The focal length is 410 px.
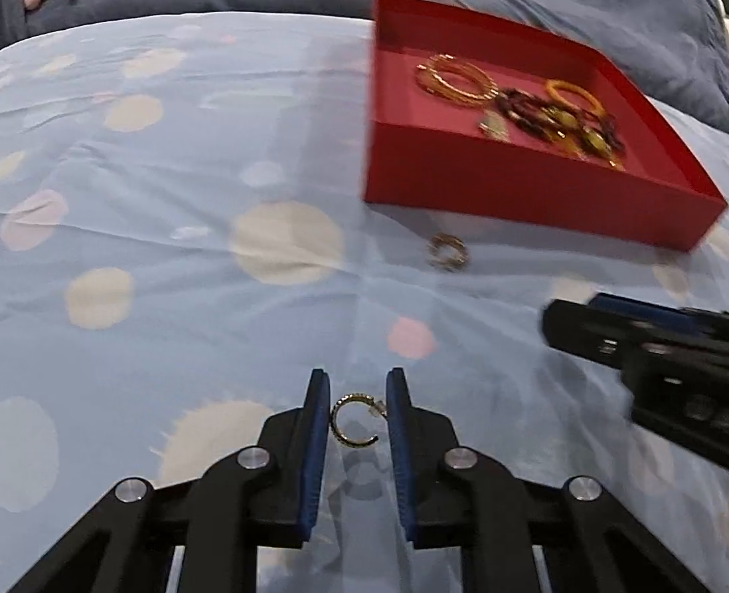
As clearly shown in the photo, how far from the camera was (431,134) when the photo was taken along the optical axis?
0.546 ft

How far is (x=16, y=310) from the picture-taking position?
14.1cm

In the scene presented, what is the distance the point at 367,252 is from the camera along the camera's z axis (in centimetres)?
18.6

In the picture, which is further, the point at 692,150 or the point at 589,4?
the point at 589,4

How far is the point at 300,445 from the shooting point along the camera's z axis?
0.086 metres

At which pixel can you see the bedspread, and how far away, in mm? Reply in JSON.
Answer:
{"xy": [158, 253], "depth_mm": 170}

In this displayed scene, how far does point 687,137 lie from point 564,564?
51.6 centimetres

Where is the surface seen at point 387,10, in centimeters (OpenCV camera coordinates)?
(2.2, -26.0, 30.7)

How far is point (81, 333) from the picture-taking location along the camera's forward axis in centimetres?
14.3

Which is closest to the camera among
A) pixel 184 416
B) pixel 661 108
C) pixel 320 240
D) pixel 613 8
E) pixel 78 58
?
pixel 184 416

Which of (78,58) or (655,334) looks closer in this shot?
(655,334)

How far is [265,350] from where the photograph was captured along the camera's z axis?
6.02 inches

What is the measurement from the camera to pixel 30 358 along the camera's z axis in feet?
0.431

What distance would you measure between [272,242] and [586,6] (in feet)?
3.950

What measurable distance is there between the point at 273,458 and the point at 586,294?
0.177 metres

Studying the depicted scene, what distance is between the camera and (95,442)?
0.396ft

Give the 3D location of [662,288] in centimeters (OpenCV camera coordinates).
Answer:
(18.1, -0.2, 20.0)

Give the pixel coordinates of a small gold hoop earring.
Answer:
(354, 419)

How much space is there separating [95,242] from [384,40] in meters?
0.305
